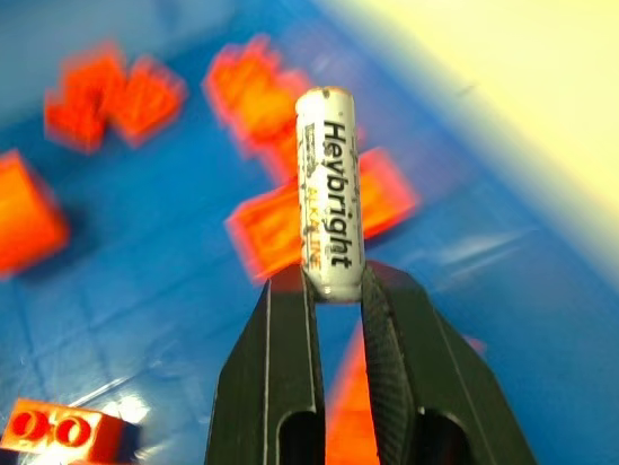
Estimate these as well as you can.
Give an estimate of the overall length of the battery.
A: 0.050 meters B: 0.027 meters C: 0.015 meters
A
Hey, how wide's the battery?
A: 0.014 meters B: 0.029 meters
A
